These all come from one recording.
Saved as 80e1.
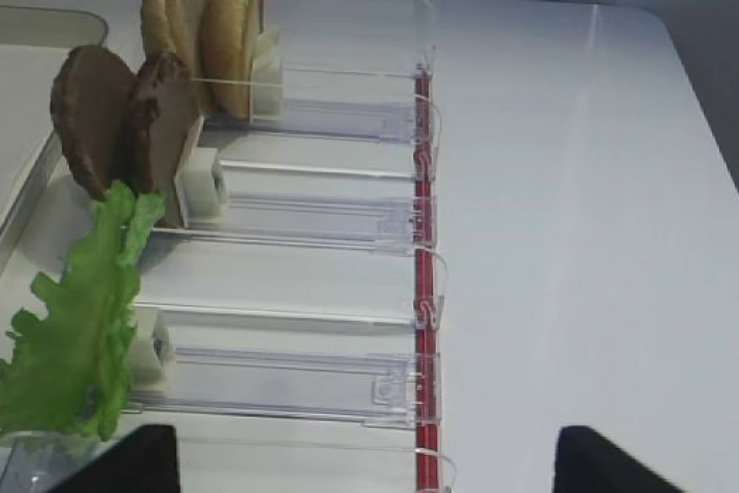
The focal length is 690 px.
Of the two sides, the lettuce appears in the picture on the left.
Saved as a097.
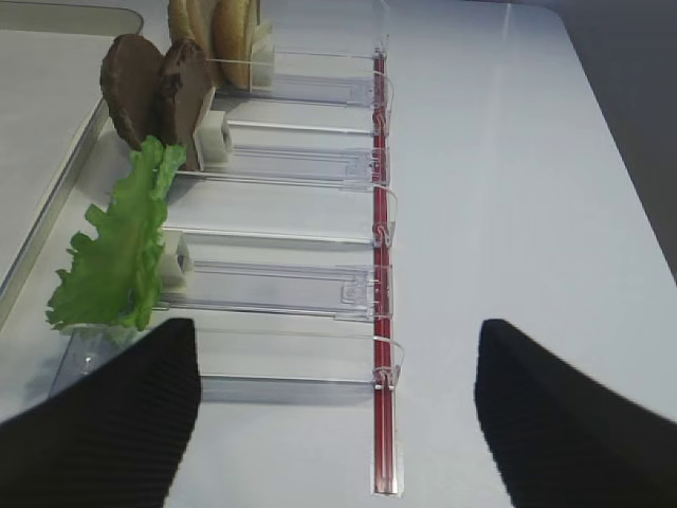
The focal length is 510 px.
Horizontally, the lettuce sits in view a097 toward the left.
